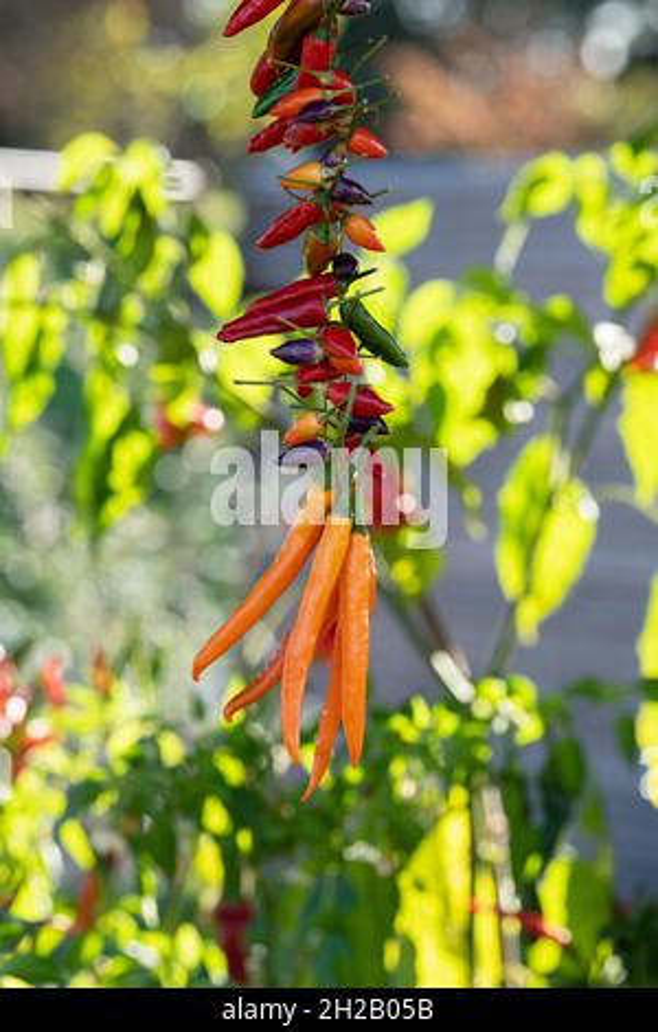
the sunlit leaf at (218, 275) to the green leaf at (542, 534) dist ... 255 mm.
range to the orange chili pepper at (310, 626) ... 1067 mm.
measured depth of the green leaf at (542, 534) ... 1707 mm.
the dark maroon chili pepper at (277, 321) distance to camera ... 1076 mm.
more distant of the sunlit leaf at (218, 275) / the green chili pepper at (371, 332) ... The sunlit leaf.
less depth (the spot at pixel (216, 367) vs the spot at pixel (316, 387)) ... The spot at pixel (316, 387).
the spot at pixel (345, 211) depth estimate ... 1053 mm.
